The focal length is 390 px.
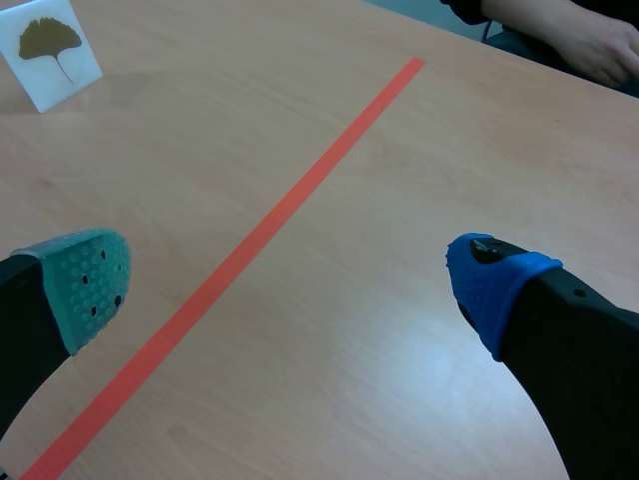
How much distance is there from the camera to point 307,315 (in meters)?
0.33

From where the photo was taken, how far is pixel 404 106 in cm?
48.5

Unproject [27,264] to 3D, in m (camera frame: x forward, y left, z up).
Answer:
(0.082, 0.064, -0.006)

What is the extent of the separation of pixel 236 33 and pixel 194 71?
103 mm

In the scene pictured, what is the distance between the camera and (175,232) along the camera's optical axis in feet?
1.21

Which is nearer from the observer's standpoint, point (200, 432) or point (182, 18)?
point (200, 432)

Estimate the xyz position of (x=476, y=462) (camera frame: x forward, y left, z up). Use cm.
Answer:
(27.4, -10.7, -15.9)

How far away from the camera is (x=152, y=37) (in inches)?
21.47

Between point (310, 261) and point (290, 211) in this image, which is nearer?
point (310, 261)

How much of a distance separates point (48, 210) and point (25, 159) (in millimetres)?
83

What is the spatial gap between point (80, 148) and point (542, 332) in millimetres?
478

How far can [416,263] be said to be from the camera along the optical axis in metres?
0.36

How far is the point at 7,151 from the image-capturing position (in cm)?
41.4

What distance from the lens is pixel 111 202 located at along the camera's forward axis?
0.38 metres

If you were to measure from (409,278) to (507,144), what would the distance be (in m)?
0.23

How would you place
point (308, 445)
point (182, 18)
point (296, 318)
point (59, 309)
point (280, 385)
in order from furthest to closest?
point (182, 18), point (296, 318), point (280, 385), point (308, 445), point (59, 309)

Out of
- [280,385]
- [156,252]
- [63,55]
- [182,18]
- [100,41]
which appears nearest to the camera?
[280,385]

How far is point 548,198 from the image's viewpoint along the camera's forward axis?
41.2cm

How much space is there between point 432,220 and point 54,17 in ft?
1.49

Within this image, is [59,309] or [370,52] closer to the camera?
[59,309]

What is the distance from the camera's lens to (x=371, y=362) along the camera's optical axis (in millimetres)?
310

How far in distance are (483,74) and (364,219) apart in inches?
12.05

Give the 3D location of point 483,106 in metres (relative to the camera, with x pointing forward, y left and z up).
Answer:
(0.492, -0.200, 0.167)
